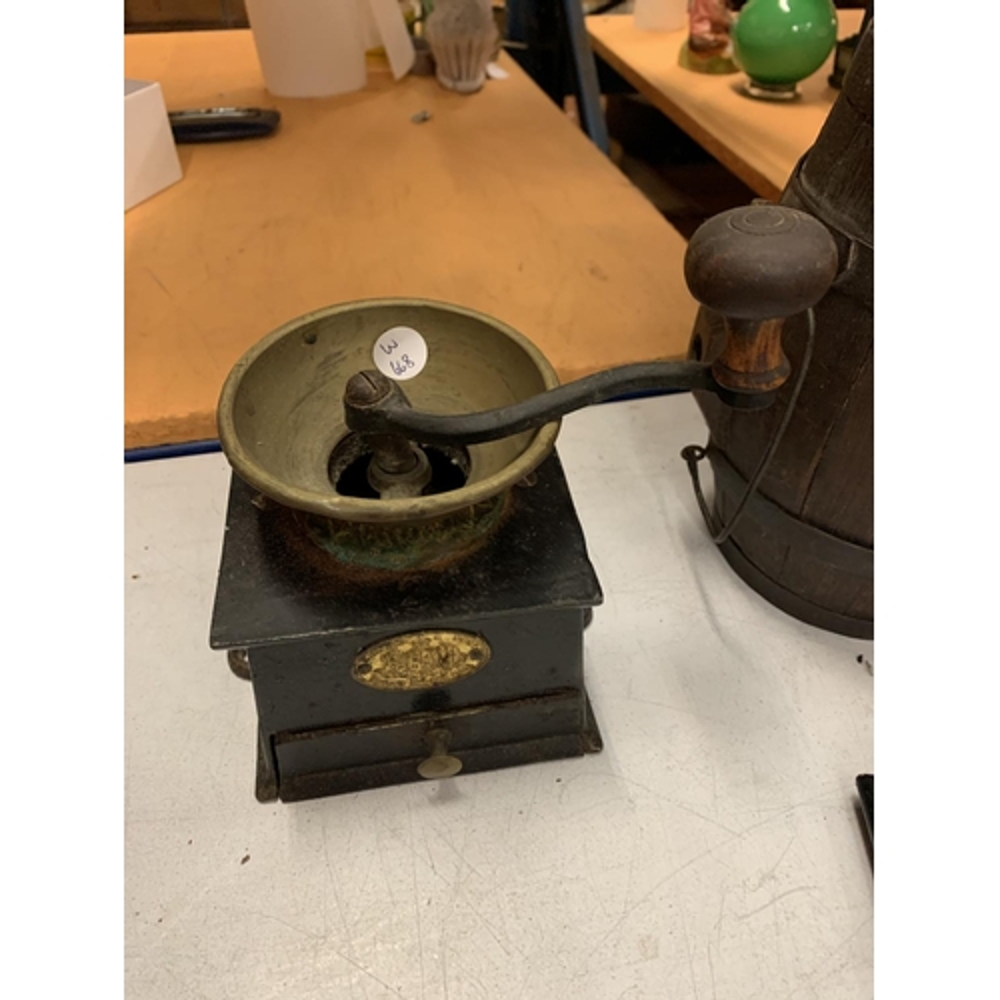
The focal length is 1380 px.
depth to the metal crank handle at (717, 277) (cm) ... 43.1
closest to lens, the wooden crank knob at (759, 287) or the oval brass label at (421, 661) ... wooden crank knob
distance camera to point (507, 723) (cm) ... 53.4
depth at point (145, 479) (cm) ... 67.9
